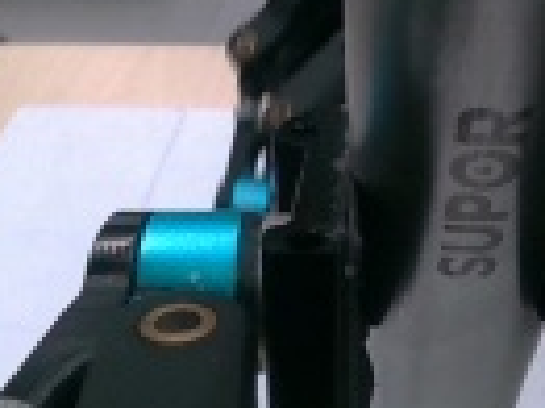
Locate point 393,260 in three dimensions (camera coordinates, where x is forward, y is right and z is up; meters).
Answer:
(0.093, 0.013, -0.006)

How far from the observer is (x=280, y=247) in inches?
3.14

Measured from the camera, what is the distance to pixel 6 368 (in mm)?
516

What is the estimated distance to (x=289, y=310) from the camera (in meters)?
0.08

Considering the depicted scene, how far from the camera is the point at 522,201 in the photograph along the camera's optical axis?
0.272 ft

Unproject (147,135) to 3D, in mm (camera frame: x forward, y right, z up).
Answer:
(640, -85, 49)

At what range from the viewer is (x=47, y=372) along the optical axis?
2.99 inches

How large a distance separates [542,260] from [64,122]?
1.975 feet

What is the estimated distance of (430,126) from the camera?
7.8 cm

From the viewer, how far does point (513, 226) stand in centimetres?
8.5

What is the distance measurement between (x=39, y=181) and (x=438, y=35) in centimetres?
57.7

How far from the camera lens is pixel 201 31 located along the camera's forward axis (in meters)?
1.85

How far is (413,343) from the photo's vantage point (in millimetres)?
104

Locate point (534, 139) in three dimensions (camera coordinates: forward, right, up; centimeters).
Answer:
(7.7, 2.3, 0.6)

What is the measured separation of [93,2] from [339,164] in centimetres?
198.1
